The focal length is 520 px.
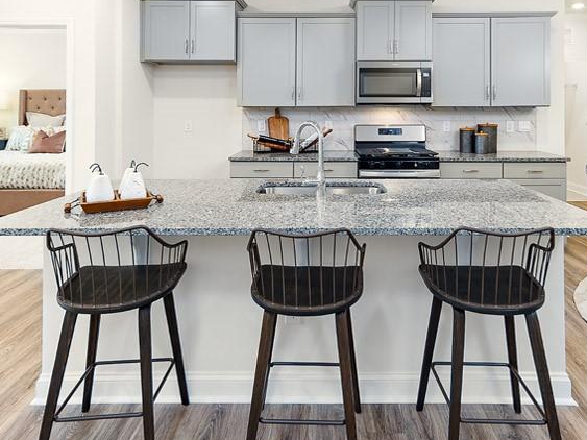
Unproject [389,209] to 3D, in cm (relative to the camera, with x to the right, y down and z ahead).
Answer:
(38, -5, 201)

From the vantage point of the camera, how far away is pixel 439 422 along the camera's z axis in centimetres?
207

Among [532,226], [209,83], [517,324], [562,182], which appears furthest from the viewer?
[209,83]

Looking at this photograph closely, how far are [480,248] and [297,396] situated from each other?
0.98 meters

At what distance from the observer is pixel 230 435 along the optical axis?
6.83 ft

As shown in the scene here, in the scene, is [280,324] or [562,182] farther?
[562,182]

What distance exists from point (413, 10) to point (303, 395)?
11.4 ft

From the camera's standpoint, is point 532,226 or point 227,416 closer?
point 532,226

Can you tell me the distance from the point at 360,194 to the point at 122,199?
102cm

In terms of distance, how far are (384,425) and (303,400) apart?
370 mm

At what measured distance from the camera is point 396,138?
191 inches

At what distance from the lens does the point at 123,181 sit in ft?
7.09

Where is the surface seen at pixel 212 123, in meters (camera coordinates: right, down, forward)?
(-0.76, -0.94, 5.09)

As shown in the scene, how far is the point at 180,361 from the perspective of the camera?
86.5 inches

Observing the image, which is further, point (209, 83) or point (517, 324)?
point (209, 83)

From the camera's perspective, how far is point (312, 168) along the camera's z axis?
4.54m

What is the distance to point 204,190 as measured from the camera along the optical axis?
262 centimetres

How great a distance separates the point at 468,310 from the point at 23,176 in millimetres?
5851

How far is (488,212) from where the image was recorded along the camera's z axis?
1.91 meters

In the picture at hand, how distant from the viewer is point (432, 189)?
2.49 meters

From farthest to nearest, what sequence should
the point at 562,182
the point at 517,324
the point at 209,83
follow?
1. the point at 209,83
2. the point at 562,182
3. the point at 517,324

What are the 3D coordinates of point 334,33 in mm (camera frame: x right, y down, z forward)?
(377, -1686, 4593)

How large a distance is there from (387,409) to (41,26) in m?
3.77
